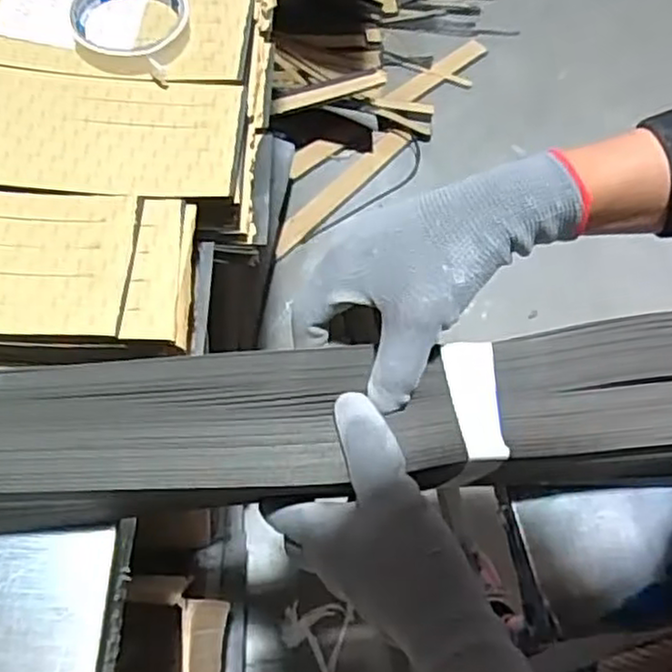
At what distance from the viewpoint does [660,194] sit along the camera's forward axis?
343 millimetres

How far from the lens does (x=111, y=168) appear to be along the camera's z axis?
17.81 inches

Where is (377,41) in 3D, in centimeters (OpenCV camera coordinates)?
(9.4, -67.6, 159.8)

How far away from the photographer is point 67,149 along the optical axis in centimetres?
45.4

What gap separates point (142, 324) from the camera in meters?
0.409

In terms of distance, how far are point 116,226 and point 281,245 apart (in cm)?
100.9

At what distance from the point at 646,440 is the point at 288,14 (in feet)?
4.359

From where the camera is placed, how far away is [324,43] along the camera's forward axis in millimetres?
1521

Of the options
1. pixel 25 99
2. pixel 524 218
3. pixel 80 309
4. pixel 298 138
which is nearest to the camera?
pixel 524 218

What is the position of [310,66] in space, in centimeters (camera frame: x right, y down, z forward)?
(-5.6, -58.4, 150.6)

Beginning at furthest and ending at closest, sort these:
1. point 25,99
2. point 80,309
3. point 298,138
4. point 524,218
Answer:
point 298,138, point 25,99, point 80,309, point 524,218

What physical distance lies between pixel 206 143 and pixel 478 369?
233 mm

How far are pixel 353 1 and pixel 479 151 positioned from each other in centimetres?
45.0

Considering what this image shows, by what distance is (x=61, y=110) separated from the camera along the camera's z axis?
0.469 m

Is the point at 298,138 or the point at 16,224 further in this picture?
the point at 298,138

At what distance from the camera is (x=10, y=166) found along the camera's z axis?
44.5 centimetres

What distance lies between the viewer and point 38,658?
401 millimetres

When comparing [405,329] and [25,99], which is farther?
[25,99]

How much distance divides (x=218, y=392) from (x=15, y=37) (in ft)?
1.034

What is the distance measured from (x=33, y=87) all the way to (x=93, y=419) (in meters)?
0.255

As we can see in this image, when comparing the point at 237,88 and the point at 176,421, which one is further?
the point at 237,88

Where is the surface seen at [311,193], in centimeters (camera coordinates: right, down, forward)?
(-5.5, -31.2, 152.9)

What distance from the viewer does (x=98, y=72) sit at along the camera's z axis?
48.4 centimetres
